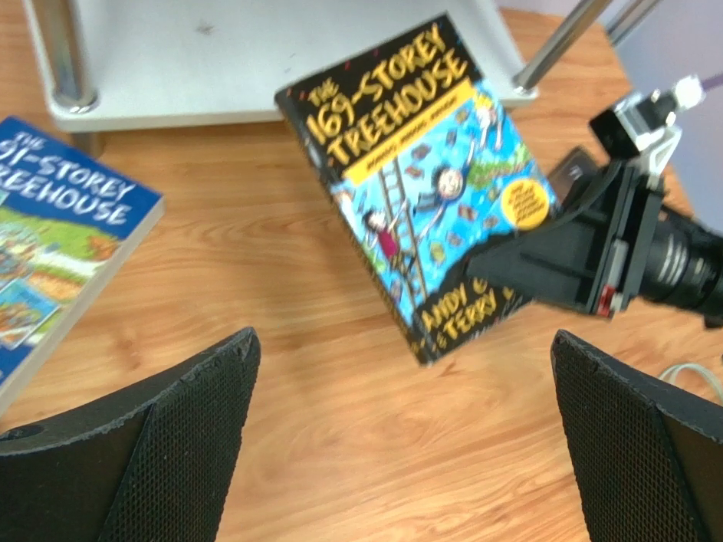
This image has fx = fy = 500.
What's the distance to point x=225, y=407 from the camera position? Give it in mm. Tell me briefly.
Somewhere near 125 mm.
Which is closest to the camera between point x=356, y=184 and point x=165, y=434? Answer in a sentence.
Point x=165, y=434 is in front.
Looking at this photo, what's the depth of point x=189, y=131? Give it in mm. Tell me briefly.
Maybe 493 mm.
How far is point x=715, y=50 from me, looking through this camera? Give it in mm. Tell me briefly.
Close to 695 mm.
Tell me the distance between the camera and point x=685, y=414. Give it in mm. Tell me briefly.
80 mm.
